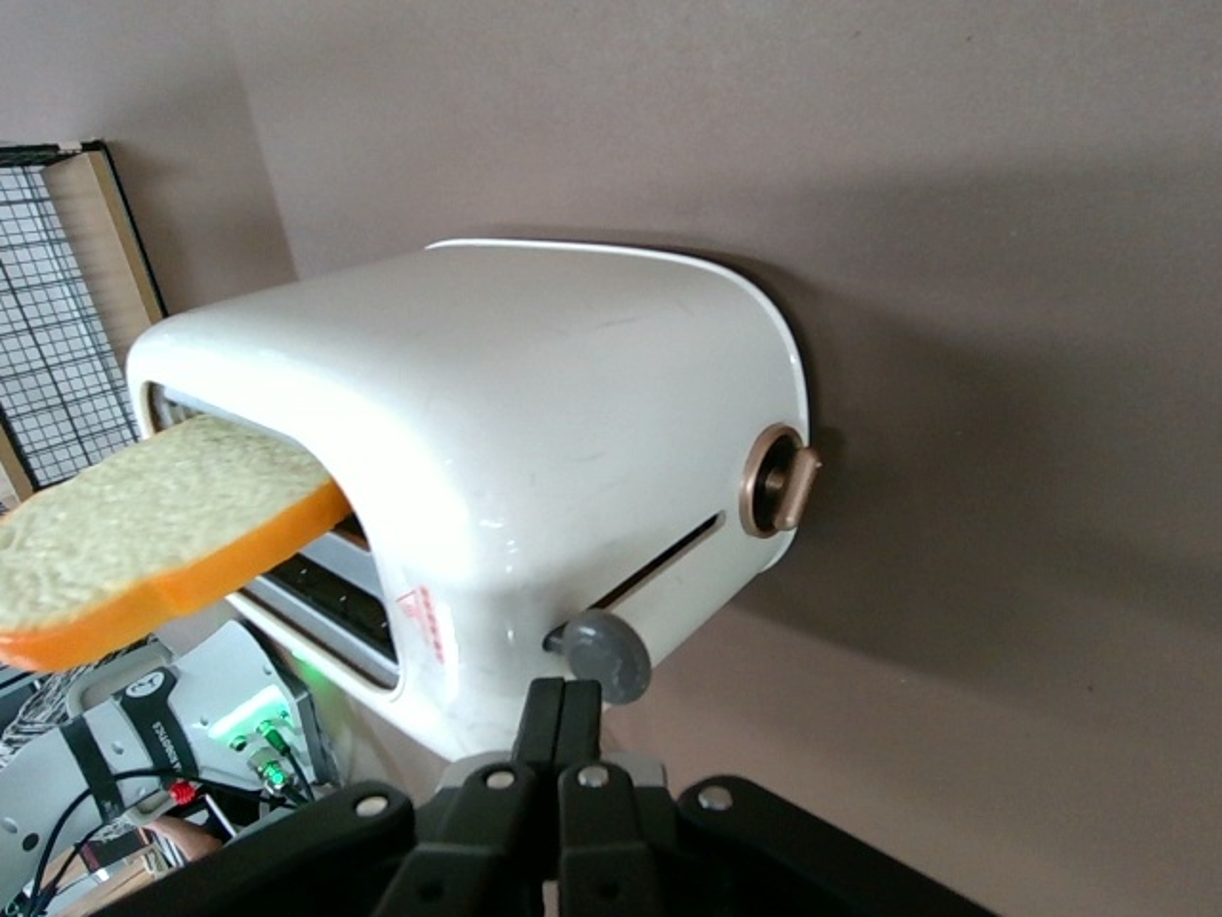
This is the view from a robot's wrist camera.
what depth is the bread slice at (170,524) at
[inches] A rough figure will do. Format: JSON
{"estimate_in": 9}
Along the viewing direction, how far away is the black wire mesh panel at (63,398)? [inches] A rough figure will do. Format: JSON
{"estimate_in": 29}
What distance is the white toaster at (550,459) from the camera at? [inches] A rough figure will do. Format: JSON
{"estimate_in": 7}
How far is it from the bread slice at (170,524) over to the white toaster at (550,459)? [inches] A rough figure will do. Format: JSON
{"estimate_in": 5}
